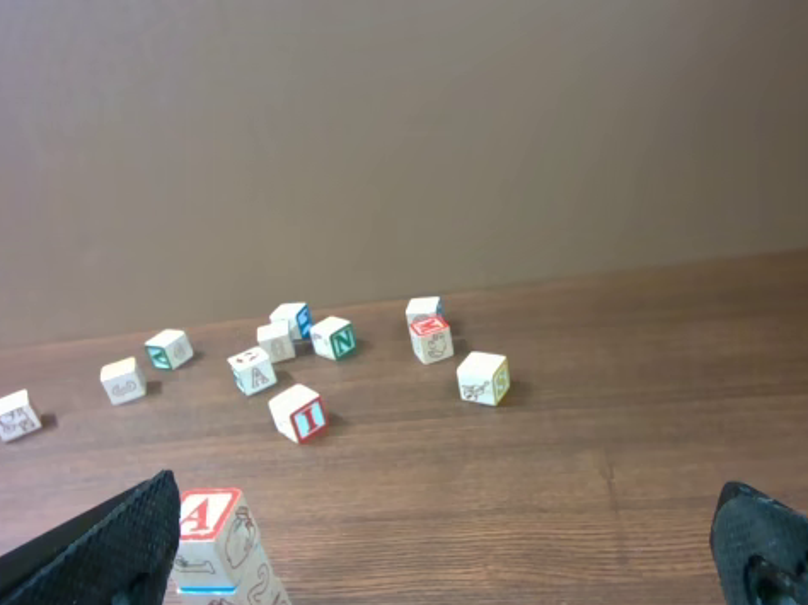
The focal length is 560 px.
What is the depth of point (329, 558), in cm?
32.4
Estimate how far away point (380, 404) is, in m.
0.458
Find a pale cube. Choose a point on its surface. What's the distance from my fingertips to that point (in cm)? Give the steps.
Where the fingertips would meet: at (445, 508), depth ≈ 9.5 cm
Pale cube: at (11, 411), depth ≈ 48.9 cm
Forward = object depth - fingertip depth = 48.9 - 9.5 = 39.4 cm
Right of the fingertips ≈ -38.9 cm
Down from the fingertips ≈ 6.0 cm
Total distance = √(forward² + right² + down²) = √(39.4² + (-38.9)² + 6.0²) = 55.7 cm
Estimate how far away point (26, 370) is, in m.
0.627
